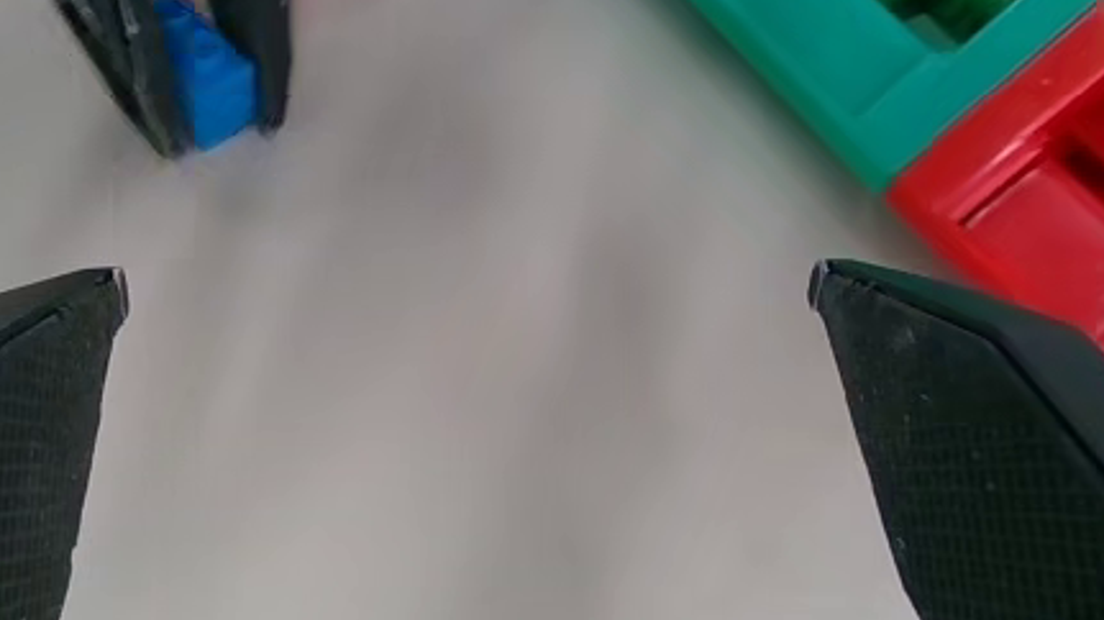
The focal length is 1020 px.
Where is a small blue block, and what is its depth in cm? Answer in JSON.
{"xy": [216, 75], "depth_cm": 21.8}
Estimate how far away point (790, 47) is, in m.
0.228
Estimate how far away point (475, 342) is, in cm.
20.6
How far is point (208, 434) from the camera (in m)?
0.188
